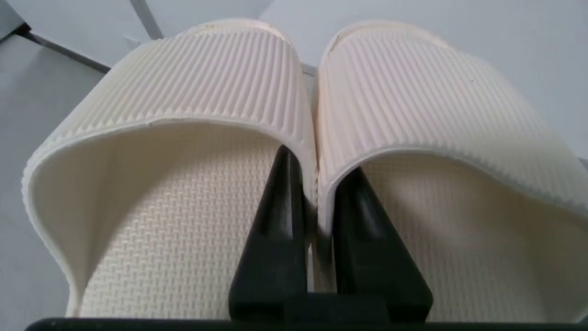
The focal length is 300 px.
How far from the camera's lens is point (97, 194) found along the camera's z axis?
7.87 inches

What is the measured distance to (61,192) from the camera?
0.18 metres

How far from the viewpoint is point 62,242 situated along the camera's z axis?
0.17 metres

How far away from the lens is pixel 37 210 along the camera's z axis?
0.17 metres

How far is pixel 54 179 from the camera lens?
171 mm
